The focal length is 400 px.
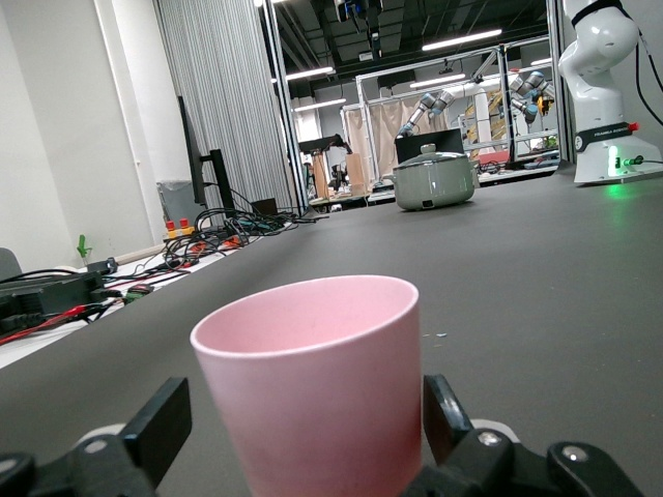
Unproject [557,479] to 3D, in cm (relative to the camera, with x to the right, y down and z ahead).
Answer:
(5.3, 5.4, 9.5)

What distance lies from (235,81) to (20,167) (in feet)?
4.86

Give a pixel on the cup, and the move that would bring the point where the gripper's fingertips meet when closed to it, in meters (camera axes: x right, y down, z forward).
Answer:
(316, 386), offset (0.006, -0.028, -0.061)

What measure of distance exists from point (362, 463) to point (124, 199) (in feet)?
9.52

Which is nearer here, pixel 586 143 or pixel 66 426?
pixel 66 426

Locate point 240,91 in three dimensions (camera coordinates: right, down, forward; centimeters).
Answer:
(-68.3, -117.1, 290.4)

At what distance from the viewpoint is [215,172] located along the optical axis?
1.47 metres

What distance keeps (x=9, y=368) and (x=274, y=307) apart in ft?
1.35

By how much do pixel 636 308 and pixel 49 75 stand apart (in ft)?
10.78

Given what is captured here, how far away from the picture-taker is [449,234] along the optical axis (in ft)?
2.39

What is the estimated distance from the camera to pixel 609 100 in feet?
3.35

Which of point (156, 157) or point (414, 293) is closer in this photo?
point (414, 293)

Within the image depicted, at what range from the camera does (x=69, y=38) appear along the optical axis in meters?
2.50

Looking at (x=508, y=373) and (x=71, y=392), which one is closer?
(x=508, y=373)

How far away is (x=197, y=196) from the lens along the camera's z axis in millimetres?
1230

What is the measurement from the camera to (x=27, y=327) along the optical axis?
54.5cm

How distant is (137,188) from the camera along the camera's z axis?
2598 millimetres

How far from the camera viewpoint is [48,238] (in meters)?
2.56
